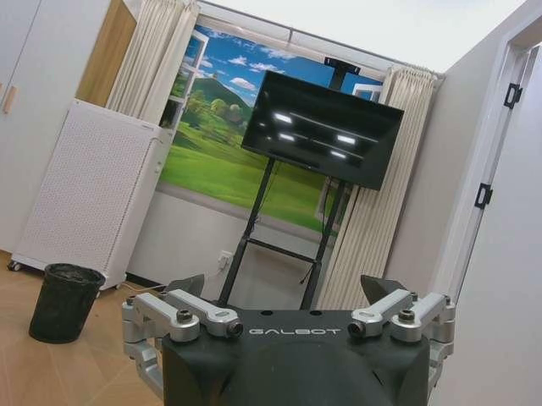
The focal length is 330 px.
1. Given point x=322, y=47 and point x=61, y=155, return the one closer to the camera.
point x=61, y=155
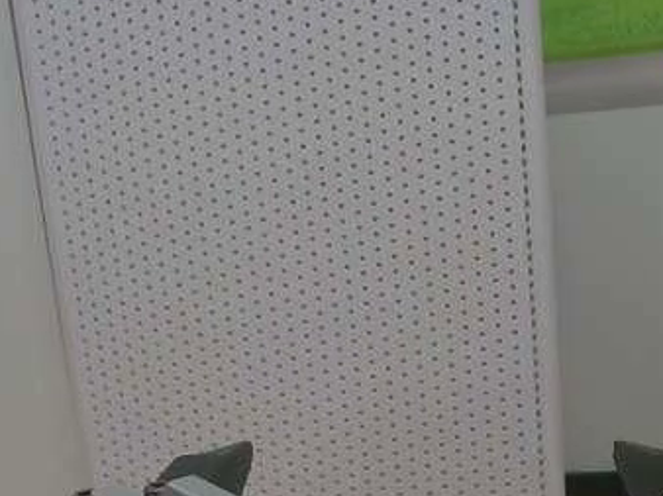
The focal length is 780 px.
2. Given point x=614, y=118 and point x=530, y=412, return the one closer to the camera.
point x=530, y=412
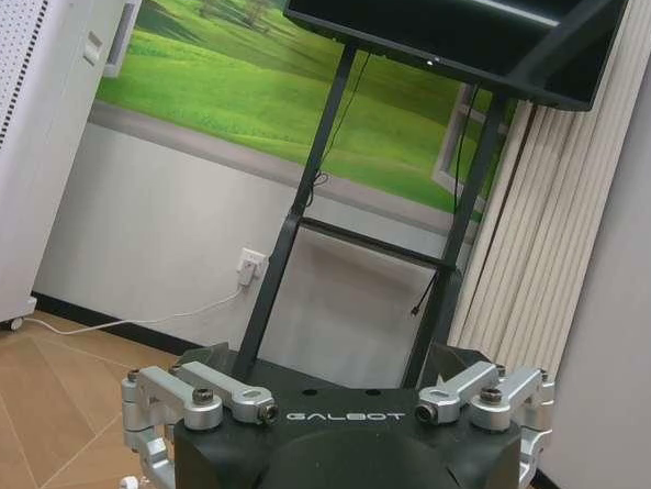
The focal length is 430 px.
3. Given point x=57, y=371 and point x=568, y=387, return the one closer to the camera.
point x=57, y=371
